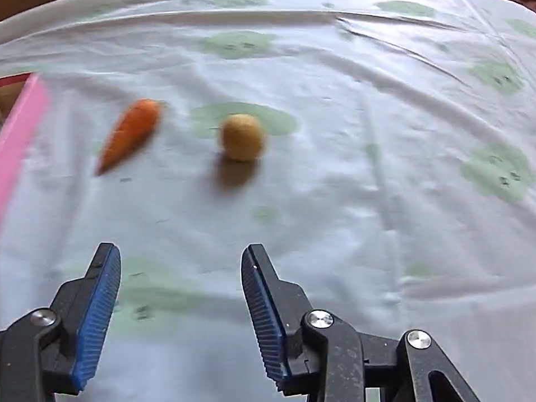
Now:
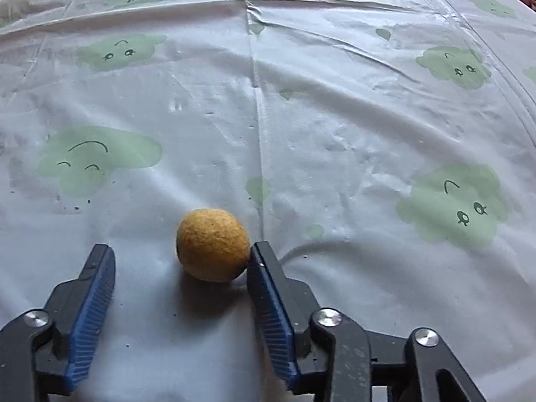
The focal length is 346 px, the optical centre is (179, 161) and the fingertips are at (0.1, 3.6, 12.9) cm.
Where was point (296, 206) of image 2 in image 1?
[398, 164]
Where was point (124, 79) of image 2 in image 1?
[251, 67]
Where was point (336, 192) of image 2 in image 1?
[423, 157]
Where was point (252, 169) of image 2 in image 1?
[365, 138]
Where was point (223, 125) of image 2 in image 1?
[340, 107]
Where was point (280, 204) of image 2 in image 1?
[388, 162]
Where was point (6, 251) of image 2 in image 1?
[176, 195]
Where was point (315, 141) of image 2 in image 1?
[404, 123]
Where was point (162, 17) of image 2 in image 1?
[266, 19]
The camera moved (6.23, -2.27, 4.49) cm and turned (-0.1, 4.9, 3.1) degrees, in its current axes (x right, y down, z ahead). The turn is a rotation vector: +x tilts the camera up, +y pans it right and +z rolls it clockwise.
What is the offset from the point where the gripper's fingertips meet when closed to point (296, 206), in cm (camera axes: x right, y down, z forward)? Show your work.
Same point in image 1: (398, 164)
Lens distortion: too large to triangulate
Depth by eye: about 13.2 cm
Right of the camera: about 4.7 cm
Down from the camera: about 1.8 cm
From the fingertips = (right, down, depth) - fingertips = (4.7, 1.8, 13.2) - (0.1, 3.6, 12.9) = (4.6, -1.8, 0.3) cm
If I closed now, would that point be between the fingertips? maybe
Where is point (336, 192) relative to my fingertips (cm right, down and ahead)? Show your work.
Same point in image 1: (423, 157)
Lens distortion: too large to triangulate
Depth by eye: about 13.2 cm
Right of the camera: about 6.5 cm
Down from the camera: about 1.3 cm
From the fingertips = (right, down, depth) - fingertips = (6.5, 1.3, 13.2) - (0.1, 3.6, 12.9) = (6.4, -2.3, 0.3) cm
If I closed now, would that point be between the fingertips? no
